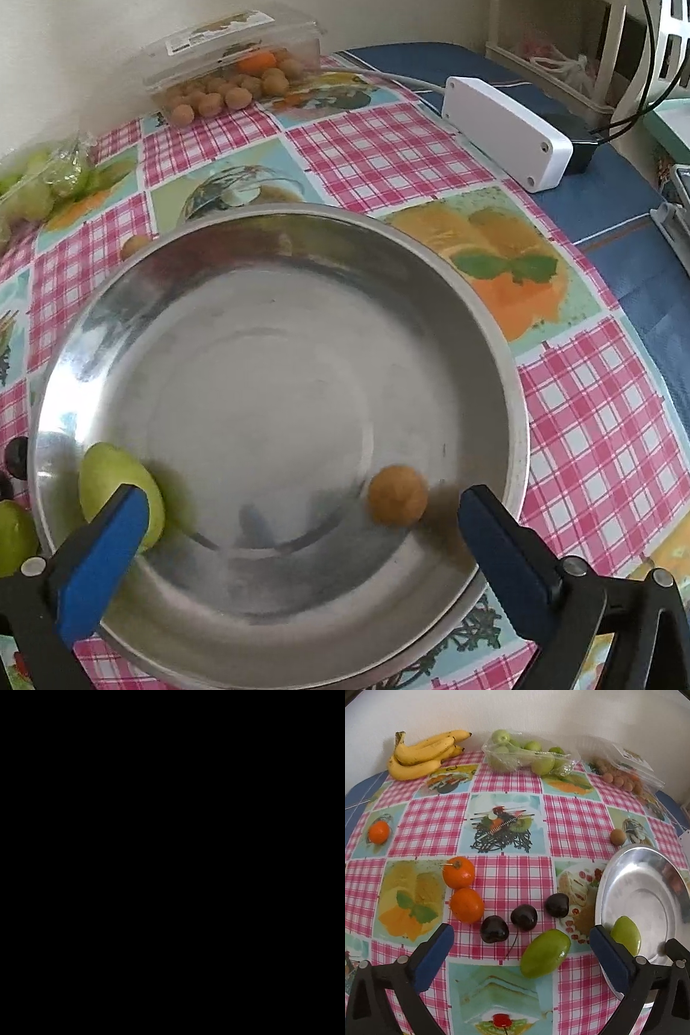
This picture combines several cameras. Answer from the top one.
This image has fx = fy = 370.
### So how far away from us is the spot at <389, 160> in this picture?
25.4 centimetres

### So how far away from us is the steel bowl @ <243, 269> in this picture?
20.3 centimetres

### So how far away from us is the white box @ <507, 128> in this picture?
22.4 centimetres

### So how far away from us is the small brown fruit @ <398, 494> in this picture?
14.2 centimetres

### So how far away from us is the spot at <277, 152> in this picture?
26.3 centimetres

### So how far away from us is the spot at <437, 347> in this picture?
17.3 centimetres

